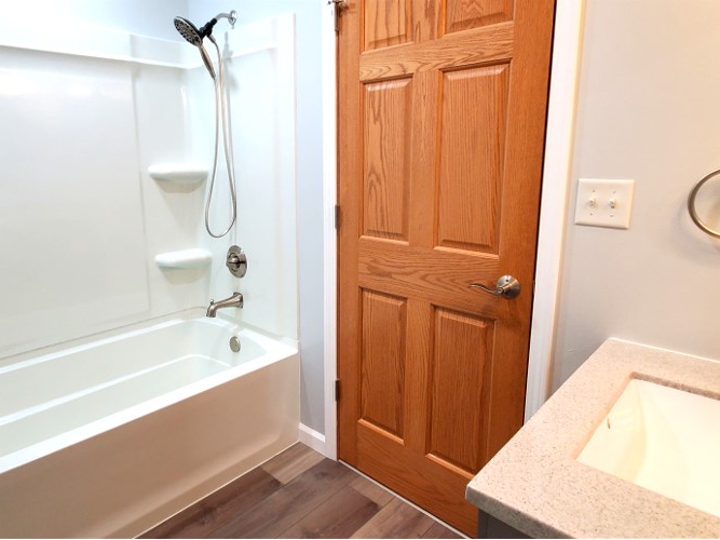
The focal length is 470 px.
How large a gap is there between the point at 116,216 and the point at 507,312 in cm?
179

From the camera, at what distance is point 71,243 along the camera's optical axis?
202 centimetres

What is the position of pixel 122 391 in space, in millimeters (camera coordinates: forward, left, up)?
(2158, 1144, -583)

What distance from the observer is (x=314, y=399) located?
2136mm

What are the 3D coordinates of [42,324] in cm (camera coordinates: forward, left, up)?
(196, 141, -24)

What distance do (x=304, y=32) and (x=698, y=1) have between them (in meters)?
1.26

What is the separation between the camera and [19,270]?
1.86m

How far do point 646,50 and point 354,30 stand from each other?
3.03ft

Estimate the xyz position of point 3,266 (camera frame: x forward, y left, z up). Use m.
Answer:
(1.81, 1.48, 0.02)

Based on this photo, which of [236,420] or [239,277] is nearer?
[236,420]

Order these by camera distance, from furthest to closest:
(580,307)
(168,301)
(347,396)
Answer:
1. (168,301)
2. (347,396)
3. (580,307)

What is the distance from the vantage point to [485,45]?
140 centimetres

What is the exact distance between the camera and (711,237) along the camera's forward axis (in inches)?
44.7

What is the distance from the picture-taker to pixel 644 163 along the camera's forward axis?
1.20 metres

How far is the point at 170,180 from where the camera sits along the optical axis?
2343mm

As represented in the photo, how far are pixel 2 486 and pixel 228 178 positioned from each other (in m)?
1.53

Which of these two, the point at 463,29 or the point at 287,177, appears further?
the point at 287,177

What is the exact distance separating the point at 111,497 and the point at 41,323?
91 cm

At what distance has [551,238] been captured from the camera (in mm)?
1359

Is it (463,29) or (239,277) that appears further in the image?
(239,277)

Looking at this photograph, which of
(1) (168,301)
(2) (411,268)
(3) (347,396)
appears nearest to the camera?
(2) (411,268)

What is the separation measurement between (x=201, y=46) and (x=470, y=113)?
1323mm

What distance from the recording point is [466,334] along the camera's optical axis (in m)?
1.59
